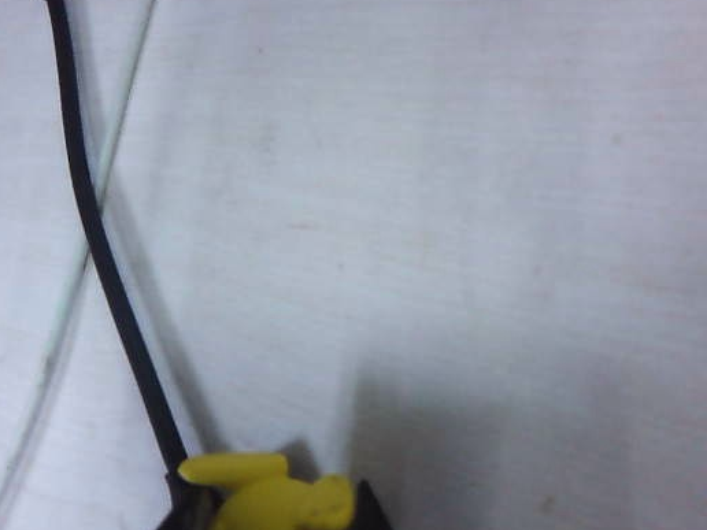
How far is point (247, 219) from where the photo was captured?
0.14 meters

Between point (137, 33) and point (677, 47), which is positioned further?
point (137, 33)

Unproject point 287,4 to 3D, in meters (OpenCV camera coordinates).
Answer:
(-0.015, -0.058, 0.138)

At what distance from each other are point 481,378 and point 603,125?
0.05 m

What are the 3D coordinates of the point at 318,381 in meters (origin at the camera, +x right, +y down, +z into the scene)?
(-0.007, 0.023, 0.121)

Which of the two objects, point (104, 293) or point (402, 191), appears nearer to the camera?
point (402, 191)

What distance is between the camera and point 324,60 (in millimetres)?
130

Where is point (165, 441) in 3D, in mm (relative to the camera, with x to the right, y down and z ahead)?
(-40, 37, 132)

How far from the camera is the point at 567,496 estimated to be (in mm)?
96

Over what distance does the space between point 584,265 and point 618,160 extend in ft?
0.06

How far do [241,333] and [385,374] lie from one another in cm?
3.5

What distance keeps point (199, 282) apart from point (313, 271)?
0.03 metres

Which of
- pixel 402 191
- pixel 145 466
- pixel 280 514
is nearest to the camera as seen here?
pixel 280 514

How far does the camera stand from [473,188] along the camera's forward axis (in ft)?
0.36

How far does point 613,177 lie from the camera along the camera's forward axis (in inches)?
3.87

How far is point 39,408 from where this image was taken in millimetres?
164

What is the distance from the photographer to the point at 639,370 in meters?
0.09

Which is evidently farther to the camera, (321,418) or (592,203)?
(321,418)

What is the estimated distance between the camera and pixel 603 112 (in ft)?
0.33

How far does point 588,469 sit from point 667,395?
1.6cm

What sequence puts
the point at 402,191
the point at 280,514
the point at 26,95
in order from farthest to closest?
the point at 26,95 → the point at 402,191 → the point at 280,514

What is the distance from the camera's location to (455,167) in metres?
0.11

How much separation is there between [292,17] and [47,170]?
0.288ft
